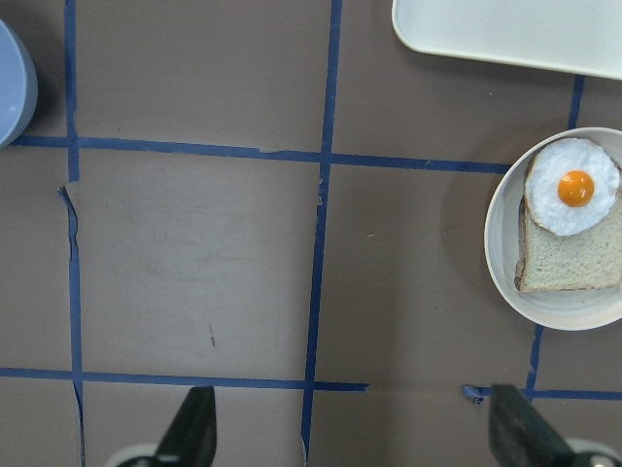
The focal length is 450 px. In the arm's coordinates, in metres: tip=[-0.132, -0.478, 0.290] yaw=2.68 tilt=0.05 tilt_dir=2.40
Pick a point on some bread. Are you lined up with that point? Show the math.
Bread: at (584, 260)
Going straight down, the gripper lands at: (313, 255)
Error right in the image ≈ 0.268 m
Error up in the image ≈ -0.009 m
Image right, in the arm's axes = (cos(yaw), sin(yaw)) = (cos(2.68), sin(2.68)) = (-0.895, 0.445)
Image up, in the arm's axes = (-sin(yaw), cos(yaw)) = (-0.445, -0.895)
Move = error right × image right + error up × image up = 0.268 × (-0.895, 0.445) + (-0.009) × (-0.445, -0.895) = (-0.236, 0.127) m
Target = tip + move = (-0.132, -0.478) + (-0.236, 0.127) = (-0.368, -0.351) m
Distance to move = √((-0.236)² + 0.127²) = 0.268 m
Lined up (within 0.02 m)? 0.268 ≥ 0.02, so no
